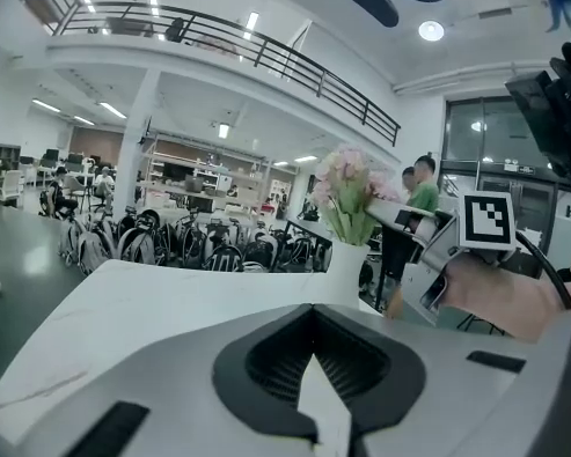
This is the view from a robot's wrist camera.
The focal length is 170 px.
nearest pick (the surface at <269, 236>, the single vase)	the single vase
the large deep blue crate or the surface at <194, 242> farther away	not in view
